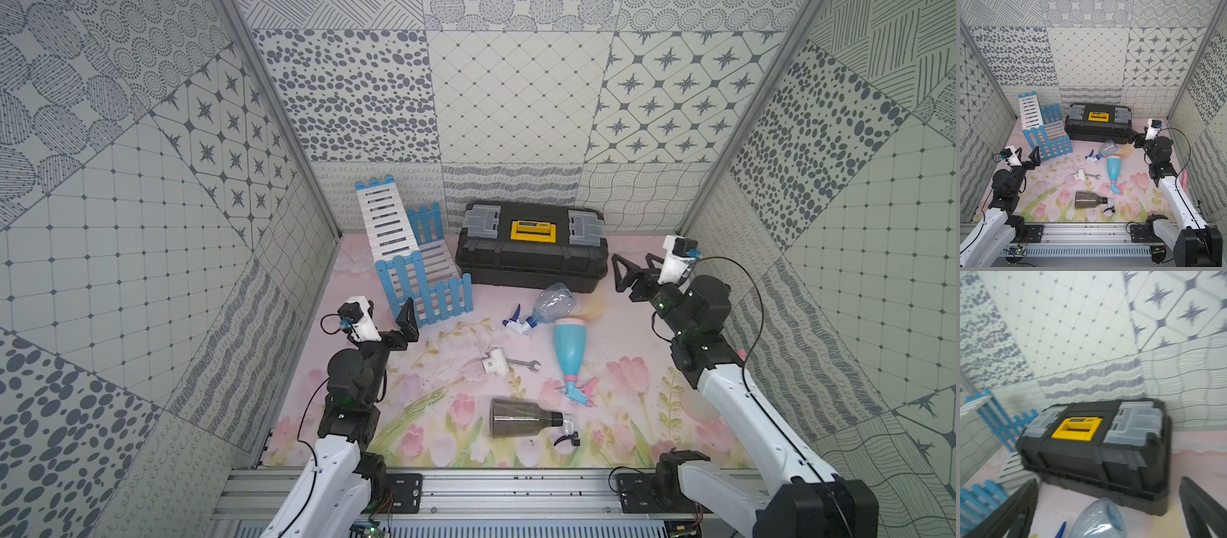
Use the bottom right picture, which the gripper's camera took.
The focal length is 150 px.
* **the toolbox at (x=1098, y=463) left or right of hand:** left
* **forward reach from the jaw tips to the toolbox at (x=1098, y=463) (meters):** 0.132
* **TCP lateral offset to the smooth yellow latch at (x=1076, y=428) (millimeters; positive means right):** -80
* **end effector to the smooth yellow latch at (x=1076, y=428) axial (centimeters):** 25.2
